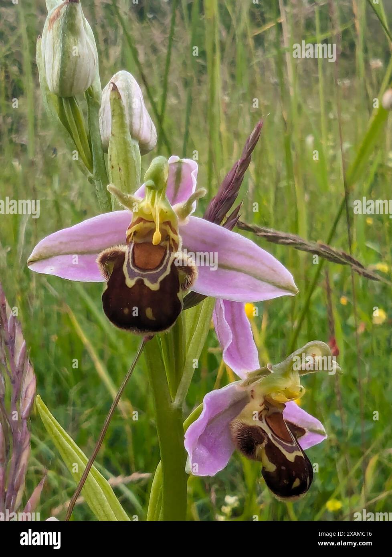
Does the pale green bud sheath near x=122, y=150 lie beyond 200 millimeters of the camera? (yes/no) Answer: No
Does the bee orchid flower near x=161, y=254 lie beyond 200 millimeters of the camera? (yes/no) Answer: No
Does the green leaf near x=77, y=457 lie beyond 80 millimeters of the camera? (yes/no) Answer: Yes
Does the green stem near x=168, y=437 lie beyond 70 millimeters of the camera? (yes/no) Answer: Yes
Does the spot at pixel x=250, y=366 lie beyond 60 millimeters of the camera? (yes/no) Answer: Yes
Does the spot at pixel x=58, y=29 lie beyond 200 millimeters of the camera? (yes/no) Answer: No
